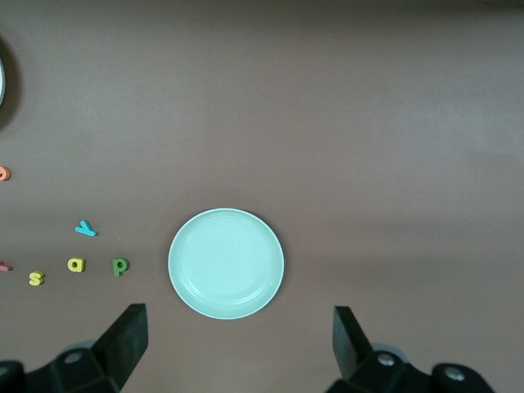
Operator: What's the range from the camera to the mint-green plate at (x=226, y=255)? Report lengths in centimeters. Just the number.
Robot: 56
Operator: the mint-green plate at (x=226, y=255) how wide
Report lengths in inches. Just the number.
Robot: 8
